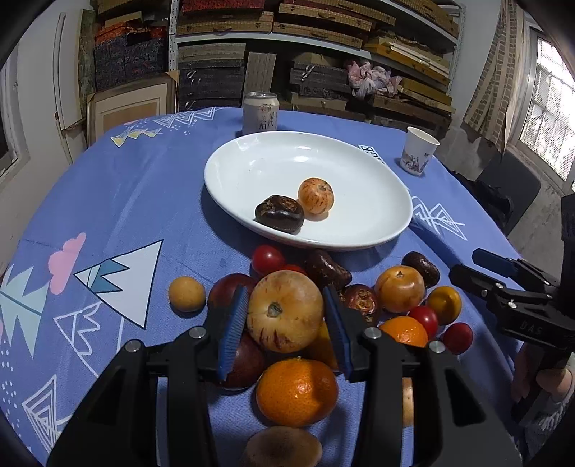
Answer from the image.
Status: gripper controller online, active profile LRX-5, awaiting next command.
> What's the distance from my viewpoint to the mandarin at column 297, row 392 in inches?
Roughly 3.5 inches from the viewpoint.
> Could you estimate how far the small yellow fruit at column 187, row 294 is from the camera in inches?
5.7 inches.
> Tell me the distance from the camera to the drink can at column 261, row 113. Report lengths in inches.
Estimated at 13.3 inches.
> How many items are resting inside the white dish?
Two items.
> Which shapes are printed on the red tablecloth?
The tablecloth is blue, not red.
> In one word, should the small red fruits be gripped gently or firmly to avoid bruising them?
Gently.
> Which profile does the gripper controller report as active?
The active profile is LRX-5.
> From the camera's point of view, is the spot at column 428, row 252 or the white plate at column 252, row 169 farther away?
The white plate at column 252, row 169 lies farther out.
